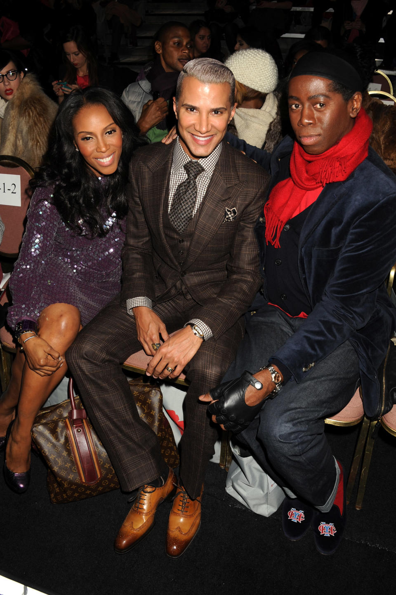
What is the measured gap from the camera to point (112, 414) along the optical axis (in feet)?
6.73

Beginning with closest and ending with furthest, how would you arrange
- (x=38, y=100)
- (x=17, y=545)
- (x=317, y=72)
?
(x=317, y=72) < (x=17, y=545) < (x=38, y=100)

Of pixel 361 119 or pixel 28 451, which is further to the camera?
pixel 28 451

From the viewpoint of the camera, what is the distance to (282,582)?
6.59ft

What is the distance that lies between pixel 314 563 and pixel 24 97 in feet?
11.7

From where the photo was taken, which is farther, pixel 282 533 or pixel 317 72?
pixel 282 533

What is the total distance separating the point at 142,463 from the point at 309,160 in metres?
1.47

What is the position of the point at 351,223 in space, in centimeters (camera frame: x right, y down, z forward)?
(61, -29, 190)

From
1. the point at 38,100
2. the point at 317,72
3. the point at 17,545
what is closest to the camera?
the point at 317,72

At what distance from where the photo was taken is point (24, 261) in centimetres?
225

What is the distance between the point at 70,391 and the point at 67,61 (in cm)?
387

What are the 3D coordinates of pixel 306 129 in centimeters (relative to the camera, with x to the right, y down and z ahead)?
(42, -65, 186)

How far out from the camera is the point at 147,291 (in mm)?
2248

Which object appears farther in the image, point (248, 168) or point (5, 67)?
point (5, 67)

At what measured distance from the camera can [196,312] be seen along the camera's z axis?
212cm

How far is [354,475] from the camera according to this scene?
2295 millimetres

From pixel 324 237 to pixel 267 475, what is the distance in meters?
1.12

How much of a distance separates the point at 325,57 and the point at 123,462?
5.96 ft

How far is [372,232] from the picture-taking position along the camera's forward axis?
73.6 inches

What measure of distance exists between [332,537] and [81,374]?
1.33m

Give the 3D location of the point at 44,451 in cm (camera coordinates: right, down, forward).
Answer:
(-68, 68, 213)

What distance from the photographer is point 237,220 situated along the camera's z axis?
2.13 metres

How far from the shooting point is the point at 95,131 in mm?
2145
